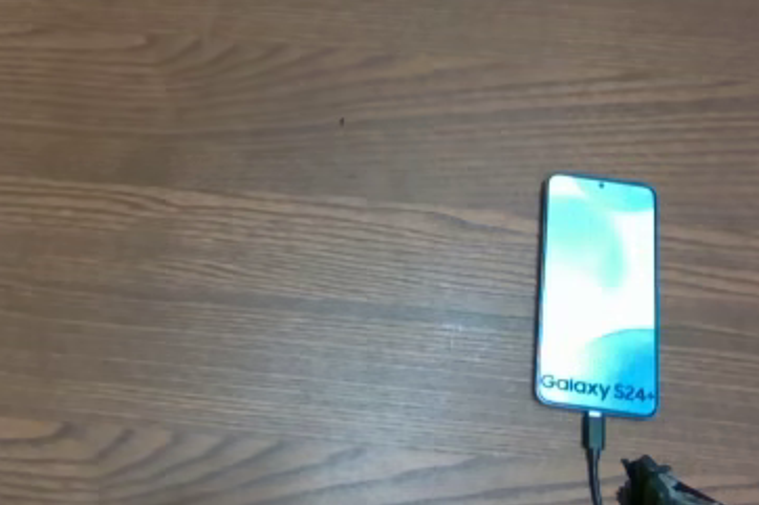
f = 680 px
For a 20 cm opening, is the phone at <596, 376> narrow enough? yes
What's the distance to the phone at <596, 376> from the camera position (cm)? No need to be exact. Looking through the camera, the phone at <596, 376> is about 43 cm away.
Tell me how long the phone at <596, 376> is, end to end. Use cm. No need to be exact. The maximum extent of the phone at <596, 376> is roughly 16 cm.
